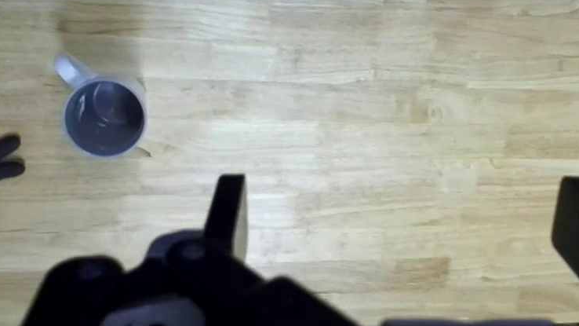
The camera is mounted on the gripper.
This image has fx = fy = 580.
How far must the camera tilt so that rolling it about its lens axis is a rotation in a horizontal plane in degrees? 19
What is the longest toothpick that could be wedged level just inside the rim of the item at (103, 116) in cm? 7
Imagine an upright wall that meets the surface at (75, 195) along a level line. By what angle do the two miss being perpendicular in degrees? 0
